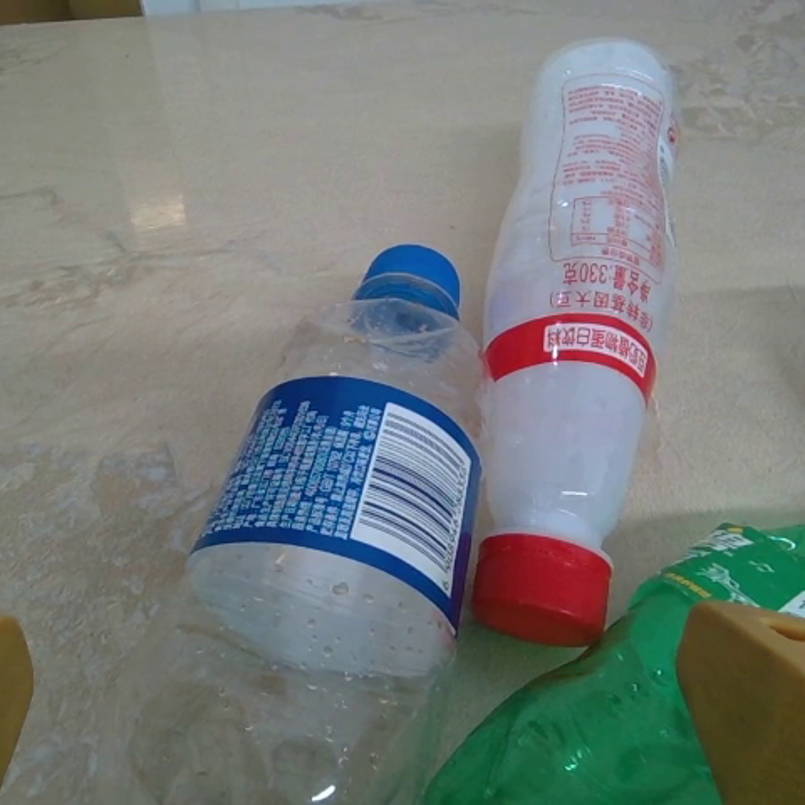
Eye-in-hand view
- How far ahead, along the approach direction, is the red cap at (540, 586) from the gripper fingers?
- It's 0.040 meters.
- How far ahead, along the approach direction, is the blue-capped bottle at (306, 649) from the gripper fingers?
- It's 0.011 meters.
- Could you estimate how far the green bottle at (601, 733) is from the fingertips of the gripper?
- roughly 0.052 meters
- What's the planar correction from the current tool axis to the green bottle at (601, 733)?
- You'd move 0.044 meters right and 0.028 meters down.
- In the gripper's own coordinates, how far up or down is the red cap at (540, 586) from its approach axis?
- Go 0.027 meters down.
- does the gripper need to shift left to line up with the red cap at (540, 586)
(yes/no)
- No
